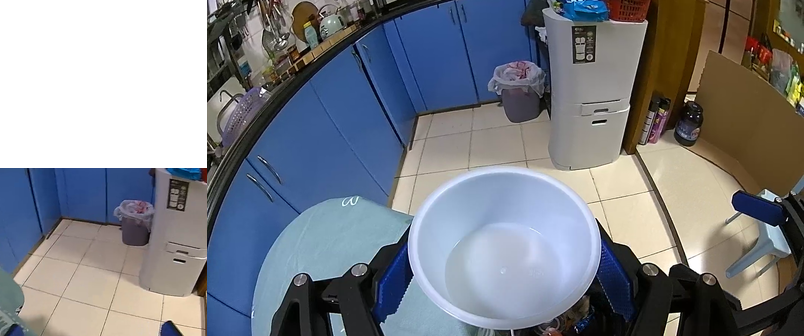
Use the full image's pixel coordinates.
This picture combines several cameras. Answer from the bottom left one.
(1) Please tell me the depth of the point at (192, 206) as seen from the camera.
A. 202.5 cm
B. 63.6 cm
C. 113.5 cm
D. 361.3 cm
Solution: B
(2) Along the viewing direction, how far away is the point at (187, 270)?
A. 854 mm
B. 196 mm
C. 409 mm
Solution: A
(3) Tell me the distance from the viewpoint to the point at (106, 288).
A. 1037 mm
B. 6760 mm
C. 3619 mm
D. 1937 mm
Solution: A
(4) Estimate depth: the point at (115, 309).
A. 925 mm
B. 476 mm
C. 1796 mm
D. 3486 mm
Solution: A
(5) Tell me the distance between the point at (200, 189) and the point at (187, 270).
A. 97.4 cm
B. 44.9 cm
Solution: B
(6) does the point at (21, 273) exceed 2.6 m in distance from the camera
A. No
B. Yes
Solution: A
